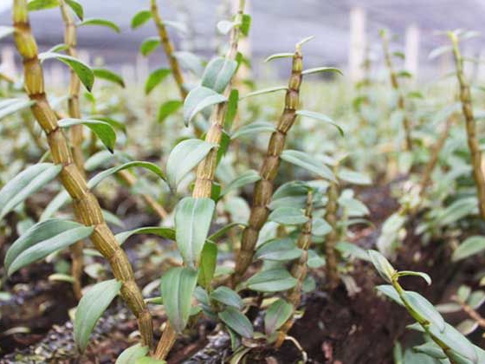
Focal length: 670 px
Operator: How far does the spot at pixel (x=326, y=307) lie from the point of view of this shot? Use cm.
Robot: about 54.9 cm
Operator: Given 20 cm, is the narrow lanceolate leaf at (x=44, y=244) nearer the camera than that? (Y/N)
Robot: N
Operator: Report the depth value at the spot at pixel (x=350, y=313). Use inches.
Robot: about 22.0 in
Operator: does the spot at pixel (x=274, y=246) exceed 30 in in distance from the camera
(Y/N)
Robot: N
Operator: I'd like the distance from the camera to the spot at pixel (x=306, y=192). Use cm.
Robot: about 48.4 cm
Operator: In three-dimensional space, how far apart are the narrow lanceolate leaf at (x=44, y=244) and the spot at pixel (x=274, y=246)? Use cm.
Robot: about 16.7 cm
